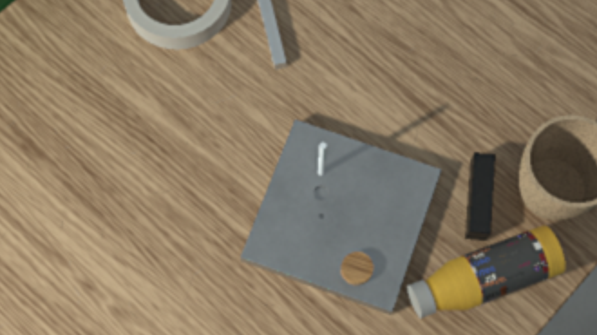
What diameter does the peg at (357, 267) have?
28 mm
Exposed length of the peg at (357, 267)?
9 mm
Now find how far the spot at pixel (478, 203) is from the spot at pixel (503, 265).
65 mm
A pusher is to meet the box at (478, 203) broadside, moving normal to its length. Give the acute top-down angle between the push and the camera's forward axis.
84 degrees
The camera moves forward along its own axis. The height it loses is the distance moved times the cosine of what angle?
20 degrees
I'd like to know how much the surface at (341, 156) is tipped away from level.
0 degrees
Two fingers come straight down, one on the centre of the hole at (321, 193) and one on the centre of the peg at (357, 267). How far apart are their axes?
76 mm
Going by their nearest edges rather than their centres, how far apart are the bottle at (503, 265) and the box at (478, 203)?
9 mm
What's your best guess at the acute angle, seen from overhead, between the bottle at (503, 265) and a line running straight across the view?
21 degrees
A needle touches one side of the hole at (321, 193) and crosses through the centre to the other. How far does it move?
14 mm
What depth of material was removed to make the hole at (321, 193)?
4 mm
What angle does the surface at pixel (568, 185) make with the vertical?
90 degrees
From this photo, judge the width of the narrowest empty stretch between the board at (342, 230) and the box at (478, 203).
26 mm
